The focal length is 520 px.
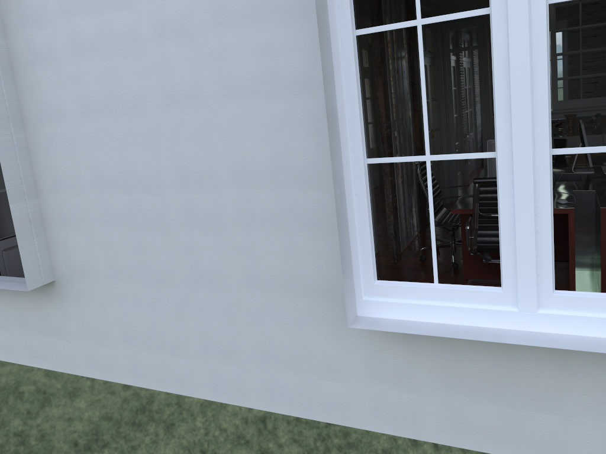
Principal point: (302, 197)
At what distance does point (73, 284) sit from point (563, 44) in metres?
6.71

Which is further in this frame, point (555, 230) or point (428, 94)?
point (428, 94)

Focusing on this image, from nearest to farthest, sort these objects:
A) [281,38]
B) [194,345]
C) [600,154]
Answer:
[281,38]
[194,345]
[600,154]

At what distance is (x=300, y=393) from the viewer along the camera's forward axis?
2.86 m

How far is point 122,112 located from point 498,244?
276 centimetres

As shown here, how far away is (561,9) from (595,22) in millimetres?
447

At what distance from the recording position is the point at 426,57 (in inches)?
267

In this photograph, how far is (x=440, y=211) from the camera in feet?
17.3

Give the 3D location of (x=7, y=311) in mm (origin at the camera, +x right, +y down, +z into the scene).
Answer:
(-2179, 839, 3870)

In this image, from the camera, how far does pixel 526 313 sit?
211 centimetres

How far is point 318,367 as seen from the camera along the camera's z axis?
277 cm

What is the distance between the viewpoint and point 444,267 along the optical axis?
4.98 meters

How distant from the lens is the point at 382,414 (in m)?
2.66

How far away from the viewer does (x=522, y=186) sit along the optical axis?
2.02 meters

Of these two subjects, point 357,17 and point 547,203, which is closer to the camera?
point 547,203

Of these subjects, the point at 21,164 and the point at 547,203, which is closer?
the point at 547,203

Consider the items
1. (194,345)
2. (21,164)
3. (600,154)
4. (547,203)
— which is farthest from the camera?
(600,154)

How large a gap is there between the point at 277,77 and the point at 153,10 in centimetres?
81

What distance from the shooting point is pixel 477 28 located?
7178 mm

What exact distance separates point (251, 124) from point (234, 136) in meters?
0.12

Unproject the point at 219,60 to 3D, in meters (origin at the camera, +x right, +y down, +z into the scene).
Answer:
(-0.42, -0.69, 2.64)

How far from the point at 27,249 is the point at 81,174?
65cm

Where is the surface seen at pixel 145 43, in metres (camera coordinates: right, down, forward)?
(-0.84, -0.83, 2.81)
